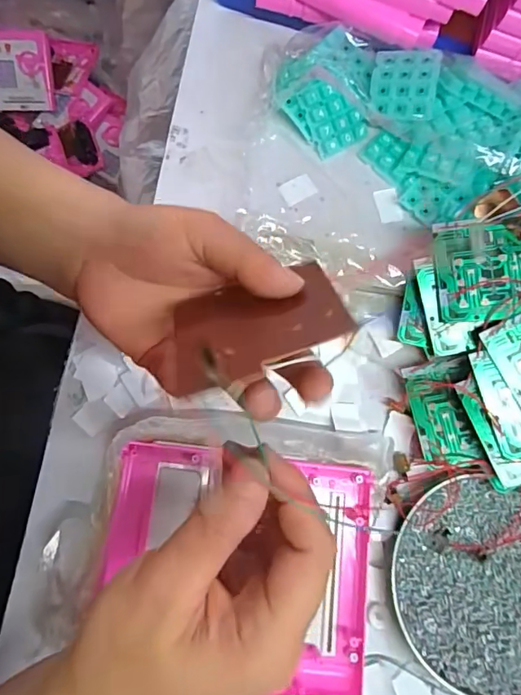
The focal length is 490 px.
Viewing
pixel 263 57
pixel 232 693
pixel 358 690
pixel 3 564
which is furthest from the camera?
pixel 263 57

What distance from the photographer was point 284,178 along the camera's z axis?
0.399m

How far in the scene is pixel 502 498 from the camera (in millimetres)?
376

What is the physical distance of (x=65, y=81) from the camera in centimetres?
103.6

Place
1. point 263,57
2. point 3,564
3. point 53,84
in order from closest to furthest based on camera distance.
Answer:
point 3,564, point 263,57, point 53,84

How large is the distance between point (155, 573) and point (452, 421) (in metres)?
0.254

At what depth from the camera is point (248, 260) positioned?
21.2 cm

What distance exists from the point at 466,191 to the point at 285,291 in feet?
0.893

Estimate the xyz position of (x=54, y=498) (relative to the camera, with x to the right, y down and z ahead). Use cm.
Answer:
(-14.5, 10.2, 35.8)

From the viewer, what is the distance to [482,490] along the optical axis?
0.376 m

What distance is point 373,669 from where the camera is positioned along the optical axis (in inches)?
14.31

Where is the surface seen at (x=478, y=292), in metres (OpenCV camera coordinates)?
(0.156, -0.043, 0.354)

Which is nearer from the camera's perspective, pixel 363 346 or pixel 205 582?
pixel 205 582

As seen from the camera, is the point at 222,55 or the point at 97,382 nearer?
the point at 97,382

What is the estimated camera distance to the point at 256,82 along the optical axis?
0.415 metres

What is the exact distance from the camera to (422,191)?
1.322 feet

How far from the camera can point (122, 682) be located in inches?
7.34

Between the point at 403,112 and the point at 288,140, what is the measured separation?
0.096m

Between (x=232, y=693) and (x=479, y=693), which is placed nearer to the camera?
(x=232, y=693)

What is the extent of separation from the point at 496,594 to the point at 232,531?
0.865 feet

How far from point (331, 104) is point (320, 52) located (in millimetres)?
42

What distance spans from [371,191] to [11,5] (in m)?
1.083

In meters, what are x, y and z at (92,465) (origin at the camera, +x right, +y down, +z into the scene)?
(-0.121, 0.081, 0.364)
